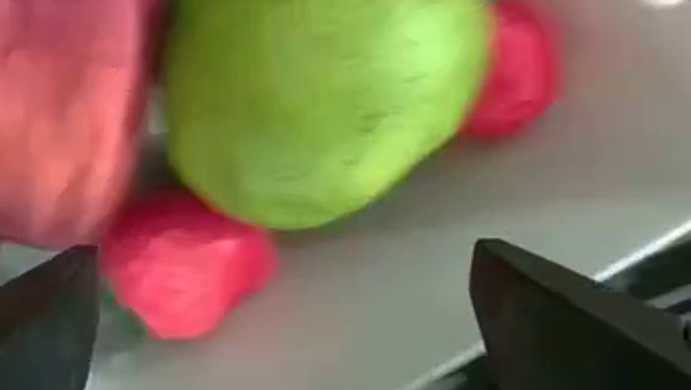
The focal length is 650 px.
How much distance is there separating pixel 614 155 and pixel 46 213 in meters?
0.138

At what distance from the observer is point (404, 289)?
17.6 centimetres

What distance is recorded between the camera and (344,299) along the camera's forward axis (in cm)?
18.0

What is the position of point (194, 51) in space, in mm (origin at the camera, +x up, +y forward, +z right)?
(31, 135, -32)

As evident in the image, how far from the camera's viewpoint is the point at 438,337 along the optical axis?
161 millimetres

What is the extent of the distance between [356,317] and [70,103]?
0.091 m

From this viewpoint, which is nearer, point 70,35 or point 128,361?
point 70,35

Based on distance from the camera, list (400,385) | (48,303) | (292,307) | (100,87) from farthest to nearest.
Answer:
(292,307) → (400,385) → (100,87) → (48,303)

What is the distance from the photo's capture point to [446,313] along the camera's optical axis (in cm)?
16.5

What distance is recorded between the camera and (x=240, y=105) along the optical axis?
133mm

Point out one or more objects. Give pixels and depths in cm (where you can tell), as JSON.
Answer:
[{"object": "clear bin", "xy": [606, 193]}, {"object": "green pear", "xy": [316, 33], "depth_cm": 12.7}, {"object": "red pepper", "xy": [22, 73], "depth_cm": 11.9}]

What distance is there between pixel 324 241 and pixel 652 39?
100mm

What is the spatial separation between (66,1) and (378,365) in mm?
107

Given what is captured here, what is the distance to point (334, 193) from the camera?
14.2 cm

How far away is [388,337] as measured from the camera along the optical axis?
165mm

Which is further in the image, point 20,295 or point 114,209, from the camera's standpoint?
point 114,209

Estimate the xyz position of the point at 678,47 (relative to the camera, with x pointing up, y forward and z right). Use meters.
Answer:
(0.034, 0.160, 0.075)

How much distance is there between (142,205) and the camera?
6.61 inches
